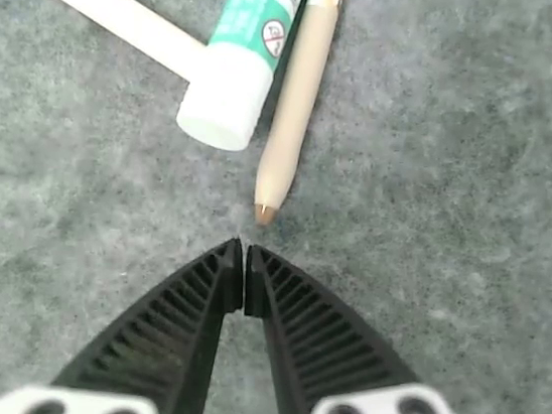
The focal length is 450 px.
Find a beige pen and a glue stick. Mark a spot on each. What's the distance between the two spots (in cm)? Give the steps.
Beige pen: pixel (278, 162), depth ≈ 13.3 cm
Glue stick: pixel (227, 92), depth ≈ 11.5 cm
Offset across the image ≈ 2.1 cm
Depth offset = 13.3 − 11.5 = 1.8 cm
Straight-line distance = √(offset across the image² + depth offset²) = √(2.1² + 1.8²) = 2.8 cm
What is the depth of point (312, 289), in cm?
10.9
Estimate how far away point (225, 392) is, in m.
0.132
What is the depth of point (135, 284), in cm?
13.5
